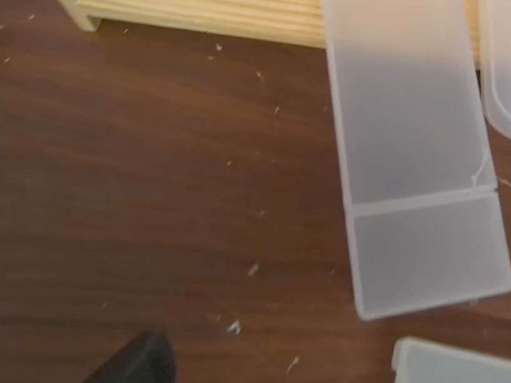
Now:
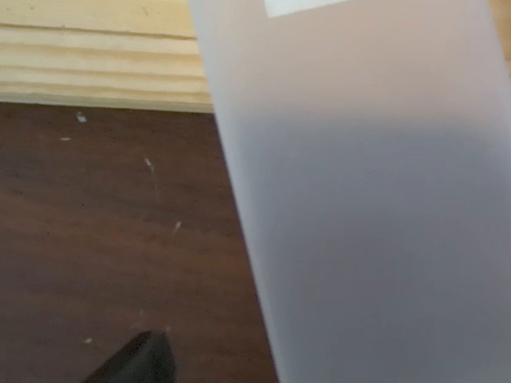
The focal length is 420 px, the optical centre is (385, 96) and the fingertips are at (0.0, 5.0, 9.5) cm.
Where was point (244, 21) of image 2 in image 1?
out of view
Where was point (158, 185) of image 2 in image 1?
[265, 87]
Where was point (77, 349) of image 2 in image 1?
[222, 166]
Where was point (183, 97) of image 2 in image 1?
[291, 32]
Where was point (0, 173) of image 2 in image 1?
[175, 72]
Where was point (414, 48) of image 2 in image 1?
[425, 6]
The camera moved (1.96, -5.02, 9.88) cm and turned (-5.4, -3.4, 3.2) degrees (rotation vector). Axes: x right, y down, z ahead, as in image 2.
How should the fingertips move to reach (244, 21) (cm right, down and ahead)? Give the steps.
Same point in image 1: out of view, so can't triangulate
Depth by eye ≈ 10.4 cm
Right of the camera = (x - centre x) × depth / focal length = (244 - 385) × 10.4 / 420 = -3.5 cm
Down from the camera = (y - centre y) × depth / focal length = (21 - 96) × 10.4 / 420 = -1.9 cm
Offset = (right, down, depth) - fingertips = (-3.5, -1.9, 10.4) - (0.0, 5.0, 9.5) = (-3.5, -6.9, 0.9) cm
Would closing now pinch that exact spot? no
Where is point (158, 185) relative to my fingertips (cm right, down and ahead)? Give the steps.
Same point in image 1: (265, 87)
Lens distortion: small
Corrected for the turn = (265, 87) rotated by (5.4, 3.4, -3.2) degrees = (290, 54)
Shift in x = 290 - 158 = 132 px
Pixels from centre = 290 - 385 = -95 px
Depth = (focal length × move right - pixels from centre × move ahead) / shift = (420 × 1.96 - (-95) × 9.88) / 132 = (823.2 - (-938.6)) / 132 = 1761.8 / 132 = 13.3 cm
Right of the camera ≈ -7.2 cm
Down from the camera ≈ 2.6 cm
Offset = (right, down, depth) - fingertips = (-7.2, 2.6, 13.3) - (0.0, 5.0, 9.5) = (-7.2, -2.4, 3.8) cm
Would closing now pinch that exact spot? no
